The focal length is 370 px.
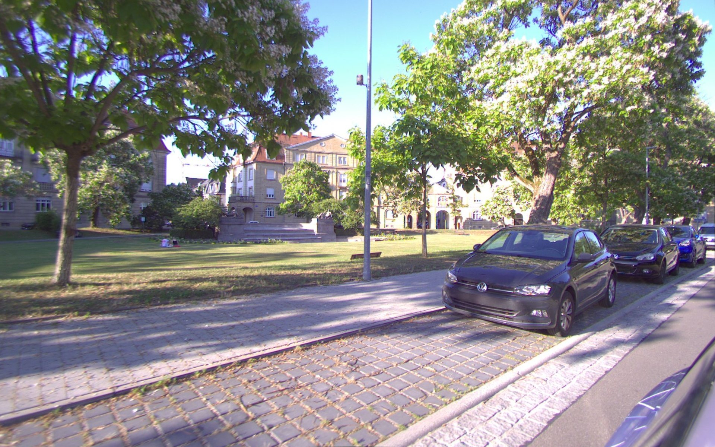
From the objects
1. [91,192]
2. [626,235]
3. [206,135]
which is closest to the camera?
[206,135]

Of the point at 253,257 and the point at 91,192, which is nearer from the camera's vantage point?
the point at 253,257

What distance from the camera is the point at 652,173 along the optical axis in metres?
30.5

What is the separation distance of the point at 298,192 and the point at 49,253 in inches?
1977

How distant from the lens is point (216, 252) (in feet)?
82.0

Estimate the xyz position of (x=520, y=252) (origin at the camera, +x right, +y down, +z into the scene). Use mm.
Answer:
(2596, 500, 5713)

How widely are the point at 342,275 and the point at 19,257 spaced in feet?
70.8

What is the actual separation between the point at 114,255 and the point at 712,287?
26046 millimetres

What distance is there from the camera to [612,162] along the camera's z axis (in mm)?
24748

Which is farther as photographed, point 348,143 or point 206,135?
point 348,143

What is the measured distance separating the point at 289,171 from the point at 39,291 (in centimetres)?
6373

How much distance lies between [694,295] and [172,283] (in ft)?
34.1

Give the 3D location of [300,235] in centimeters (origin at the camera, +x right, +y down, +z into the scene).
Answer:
(-750, 220, 5288)

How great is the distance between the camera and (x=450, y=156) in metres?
12.1

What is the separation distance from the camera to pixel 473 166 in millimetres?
11756

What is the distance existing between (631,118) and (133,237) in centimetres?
4356

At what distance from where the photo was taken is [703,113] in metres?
35.9

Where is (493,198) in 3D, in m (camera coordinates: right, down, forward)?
(27.45, -3.84, 72.29)

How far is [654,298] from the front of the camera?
24.2 feet

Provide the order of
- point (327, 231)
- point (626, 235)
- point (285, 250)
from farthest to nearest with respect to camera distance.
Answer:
point (327, 231) > point (285, 250) > point (626, 235)

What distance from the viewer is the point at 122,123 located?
6386mm

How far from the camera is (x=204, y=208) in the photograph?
43157mm

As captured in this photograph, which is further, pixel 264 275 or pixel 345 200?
pixel 345 200
